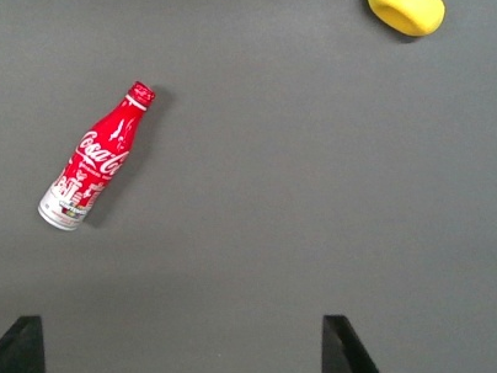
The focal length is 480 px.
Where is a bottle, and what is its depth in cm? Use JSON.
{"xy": [92, 161], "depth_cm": 51.7}
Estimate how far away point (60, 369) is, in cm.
60.8
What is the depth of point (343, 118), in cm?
56.0
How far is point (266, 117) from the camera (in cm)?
56.2
